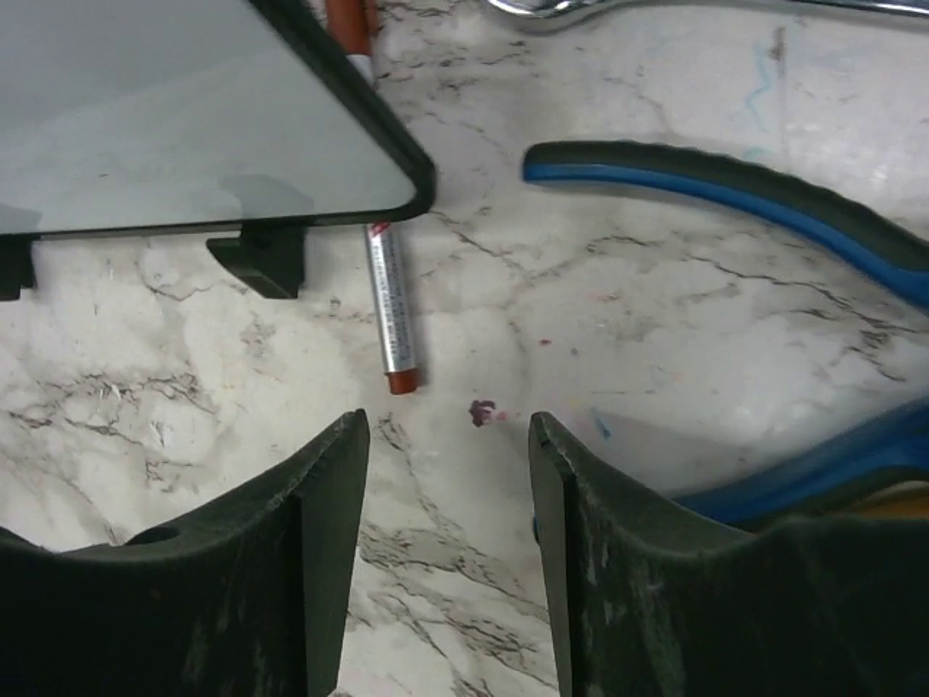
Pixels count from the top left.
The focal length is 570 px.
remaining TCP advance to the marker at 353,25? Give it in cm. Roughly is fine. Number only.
10
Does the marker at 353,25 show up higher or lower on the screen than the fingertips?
higher
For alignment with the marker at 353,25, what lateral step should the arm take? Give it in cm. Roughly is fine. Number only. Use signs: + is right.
-3
